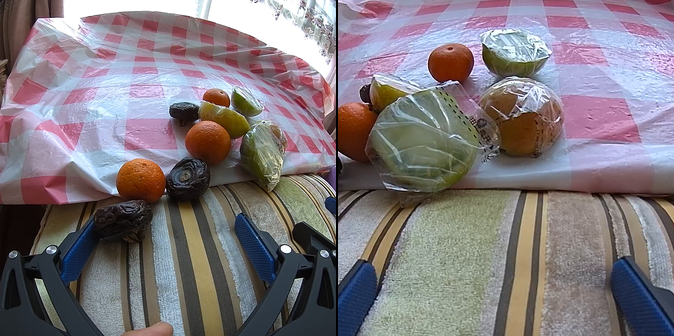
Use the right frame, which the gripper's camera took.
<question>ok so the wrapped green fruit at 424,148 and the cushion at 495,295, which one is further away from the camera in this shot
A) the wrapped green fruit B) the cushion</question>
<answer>A) the wrapped green fruit</answer>
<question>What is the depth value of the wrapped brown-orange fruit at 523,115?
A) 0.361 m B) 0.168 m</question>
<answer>B) 0.168 m</answer>
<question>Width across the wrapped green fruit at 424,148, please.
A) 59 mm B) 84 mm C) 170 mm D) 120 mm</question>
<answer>A) 59 mm</answer>
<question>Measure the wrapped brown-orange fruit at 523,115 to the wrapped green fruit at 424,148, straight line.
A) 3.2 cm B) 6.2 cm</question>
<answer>B) 6.2 cm</answer>
